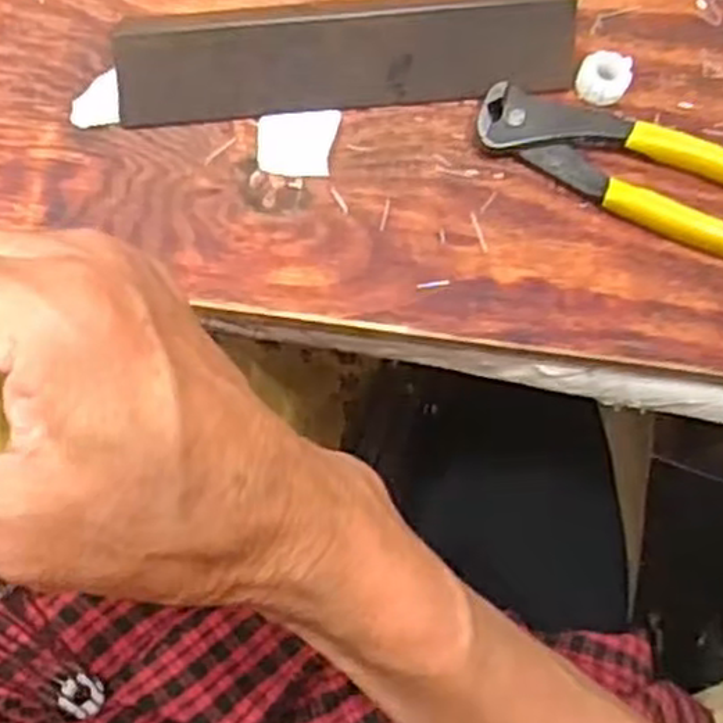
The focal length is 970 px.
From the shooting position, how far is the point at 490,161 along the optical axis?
1.375 ft

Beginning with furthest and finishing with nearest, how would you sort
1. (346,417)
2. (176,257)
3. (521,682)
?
1. (346,417)
2. (176,257)
3. (521,682)

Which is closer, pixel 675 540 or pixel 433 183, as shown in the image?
pixel 433 183

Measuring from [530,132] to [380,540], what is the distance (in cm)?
23.1

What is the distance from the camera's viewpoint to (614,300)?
40.5 cm

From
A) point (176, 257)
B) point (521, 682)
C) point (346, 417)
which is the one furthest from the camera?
point (346, 417)

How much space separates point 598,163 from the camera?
420 millimetres

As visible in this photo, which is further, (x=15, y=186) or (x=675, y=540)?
(x=675, y=540)

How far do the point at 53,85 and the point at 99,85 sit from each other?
0.068 feet

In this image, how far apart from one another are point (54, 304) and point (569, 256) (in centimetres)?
26.7

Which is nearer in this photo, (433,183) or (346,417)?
(433,183)

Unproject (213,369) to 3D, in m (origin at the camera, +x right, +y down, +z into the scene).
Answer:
(-0.035, 0.002, 0.223)

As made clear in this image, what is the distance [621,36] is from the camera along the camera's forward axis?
17.47 inches

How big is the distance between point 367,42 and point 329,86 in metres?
0.02

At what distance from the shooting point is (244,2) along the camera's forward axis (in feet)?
1.43

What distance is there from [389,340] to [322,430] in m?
0.64

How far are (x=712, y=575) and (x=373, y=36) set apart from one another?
0.89 meters

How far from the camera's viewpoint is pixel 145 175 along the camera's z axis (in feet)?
1.34

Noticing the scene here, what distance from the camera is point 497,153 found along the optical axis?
41.9cm

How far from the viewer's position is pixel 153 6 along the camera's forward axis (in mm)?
431

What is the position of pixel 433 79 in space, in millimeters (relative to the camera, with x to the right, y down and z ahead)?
(30, -120, 420)

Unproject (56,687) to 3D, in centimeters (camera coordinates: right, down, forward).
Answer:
(-15.9, 16.9, 48.6)

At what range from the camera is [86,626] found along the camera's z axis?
0.50 m
